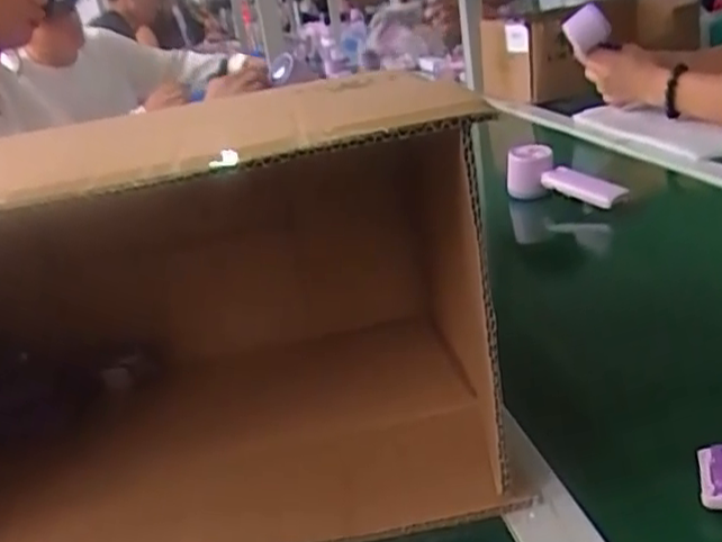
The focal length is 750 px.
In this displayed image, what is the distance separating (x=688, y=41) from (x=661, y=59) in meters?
0.428

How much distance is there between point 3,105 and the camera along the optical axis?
1081 mm

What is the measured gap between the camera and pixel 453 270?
54.7 centimetres

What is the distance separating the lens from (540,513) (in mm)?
404

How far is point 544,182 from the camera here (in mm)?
925

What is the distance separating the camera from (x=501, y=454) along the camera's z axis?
0.397m

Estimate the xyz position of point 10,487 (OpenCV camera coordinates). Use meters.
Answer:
(-0.233, 0.144, 0.496)

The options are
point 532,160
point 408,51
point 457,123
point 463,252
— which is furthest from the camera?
point 408,51

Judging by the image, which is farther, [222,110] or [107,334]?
[107,334]

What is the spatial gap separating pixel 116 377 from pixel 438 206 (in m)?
0.305

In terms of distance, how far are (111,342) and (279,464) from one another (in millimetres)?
266

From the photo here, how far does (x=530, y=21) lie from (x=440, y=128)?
4.619 ft

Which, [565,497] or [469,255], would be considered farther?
[469,255]

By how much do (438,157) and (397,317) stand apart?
26.3cm

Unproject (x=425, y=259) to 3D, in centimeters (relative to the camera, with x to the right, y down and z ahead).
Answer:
(4.7, -0.9, 53.8)

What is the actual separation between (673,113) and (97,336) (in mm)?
956

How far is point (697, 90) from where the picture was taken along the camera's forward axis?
115.0cm

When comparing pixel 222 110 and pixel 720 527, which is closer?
pixel 720 527

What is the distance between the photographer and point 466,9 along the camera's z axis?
206.2cm

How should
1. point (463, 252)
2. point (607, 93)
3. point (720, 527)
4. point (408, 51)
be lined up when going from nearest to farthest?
1. point (720, 527)
2. point (463, 252)
3. point (607, 93)
4. point (408, 51)

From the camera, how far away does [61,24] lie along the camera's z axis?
5.509 ft

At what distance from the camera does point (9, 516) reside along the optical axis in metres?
0.469

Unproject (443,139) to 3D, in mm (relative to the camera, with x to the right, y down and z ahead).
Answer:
(39, -62, 353)
